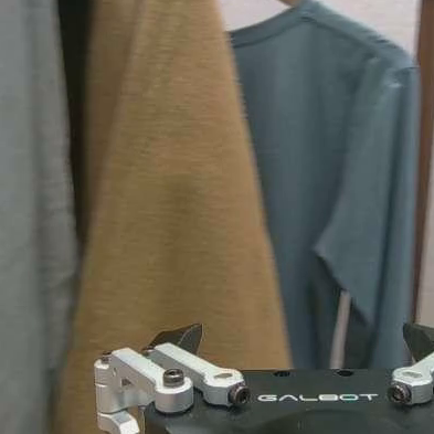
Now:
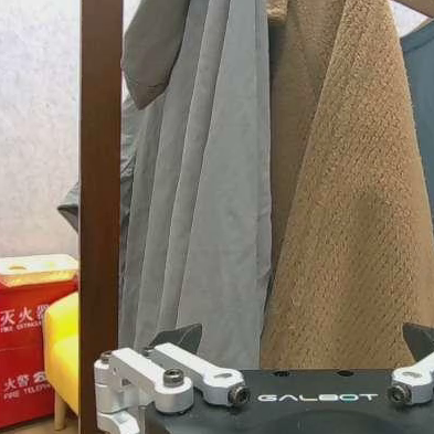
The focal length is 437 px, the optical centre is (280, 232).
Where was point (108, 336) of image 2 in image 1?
out of view
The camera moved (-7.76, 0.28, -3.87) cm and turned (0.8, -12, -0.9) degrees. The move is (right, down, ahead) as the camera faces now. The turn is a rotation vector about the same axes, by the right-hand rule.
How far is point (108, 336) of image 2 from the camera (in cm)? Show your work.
Match in image 1: out of view, so can't triangulate
Estimated depth ≈ 43.5 cm
